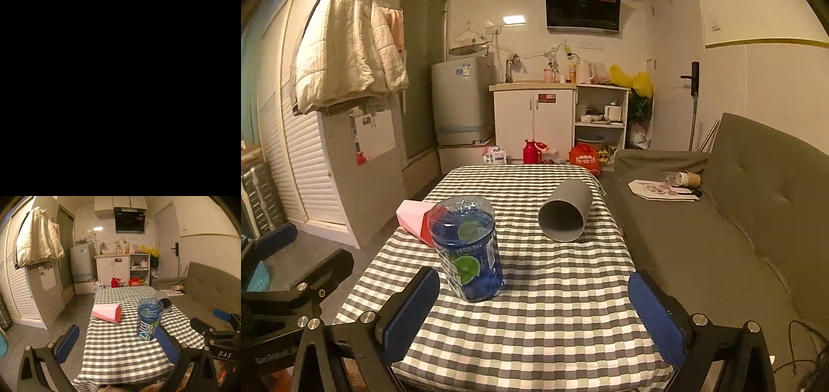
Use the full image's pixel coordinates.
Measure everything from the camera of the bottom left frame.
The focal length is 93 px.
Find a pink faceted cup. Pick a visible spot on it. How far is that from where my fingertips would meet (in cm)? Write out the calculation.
Where the fingertips would meet: pixel (116, 323), depth ≈ 13.1 cm
Pink faceted cup: pixel (108, 315), depth ≈ 31.1 cm
Forward = object depth - fingertip depth = 31.1 - 13.1 = 18.0 cm
Right of the fingertips ≈ -3.0 cm
Down from the fingertips ≈ 2.0 cm
Distance = sqrt(forward^2 + right^2 + down^2) = sqrt(18.0^2 + (-3.0)^2 + 2.0^2) = 18.4 cm
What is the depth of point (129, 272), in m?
2.00
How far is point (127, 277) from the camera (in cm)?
203.8
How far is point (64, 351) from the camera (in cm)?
6.6
